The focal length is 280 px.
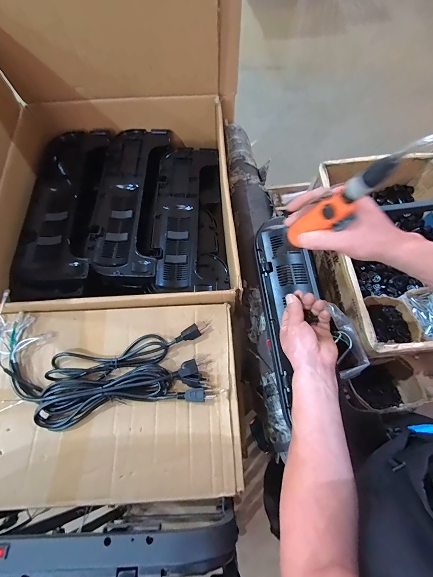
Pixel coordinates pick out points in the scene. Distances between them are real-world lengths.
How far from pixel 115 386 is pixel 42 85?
0.750 m

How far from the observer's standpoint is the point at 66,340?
0.557 metres

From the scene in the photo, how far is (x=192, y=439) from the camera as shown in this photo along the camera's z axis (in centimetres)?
49.5

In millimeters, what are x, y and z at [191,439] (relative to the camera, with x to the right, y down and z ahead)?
(-44, 269, 494)

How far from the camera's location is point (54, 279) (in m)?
0.596

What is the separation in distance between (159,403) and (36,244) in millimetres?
469

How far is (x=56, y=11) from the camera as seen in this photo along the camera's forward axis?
1.860 feet

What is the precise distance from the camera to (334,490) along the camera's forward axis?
35.8cm

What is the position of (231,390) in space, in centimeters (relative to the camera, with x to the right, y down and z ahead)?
(2.8, 18.9, 51.5)

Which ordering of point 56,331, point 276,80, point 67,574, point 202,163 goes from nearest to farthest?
point 67,574
point 56,331
point 202,163
point 276,80

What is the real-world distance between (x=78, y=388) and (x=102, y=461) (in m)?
0.132

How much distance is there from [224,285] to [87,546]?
1.801ft

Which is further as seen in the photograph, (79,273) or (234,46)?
(234,46)

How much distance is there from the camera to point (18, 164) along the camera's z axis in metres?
0.694

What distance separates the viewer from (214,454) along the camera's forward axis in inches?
19.02

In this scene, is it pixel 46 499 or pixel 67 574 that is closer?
pixel 67 574

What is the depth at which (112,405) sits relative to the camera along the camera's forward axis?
0.524m

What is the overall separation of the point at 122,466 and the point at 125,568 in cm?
16.8

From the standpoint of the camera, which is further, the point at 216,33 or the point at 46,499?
the point at 216,33

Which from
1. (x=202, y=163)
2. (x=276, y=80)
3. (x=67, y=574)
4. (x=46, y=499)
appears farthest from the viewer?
(x=276, y=80)

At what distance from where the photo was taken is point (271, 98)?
81.20 inches

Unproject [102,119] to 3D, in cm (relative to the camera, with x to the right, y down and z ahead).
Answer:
(-32.3, -47.9, 78.5)
